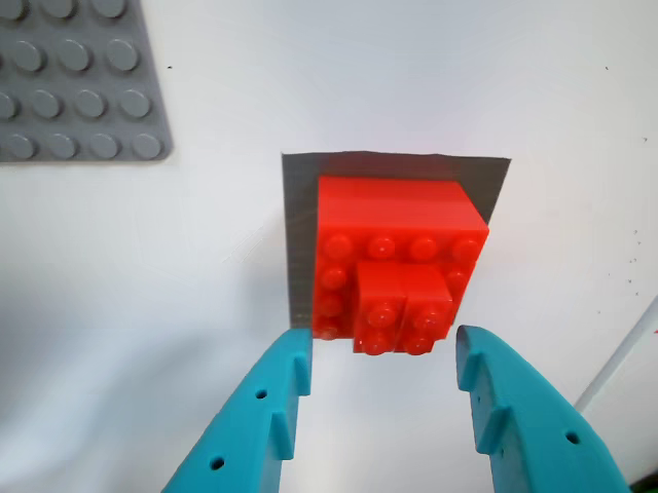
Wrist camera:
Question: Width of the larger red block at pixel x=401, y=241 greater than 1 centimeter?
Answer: Yes

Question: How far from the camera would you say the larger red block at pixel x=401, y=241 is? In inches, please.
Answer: 2.6 inches

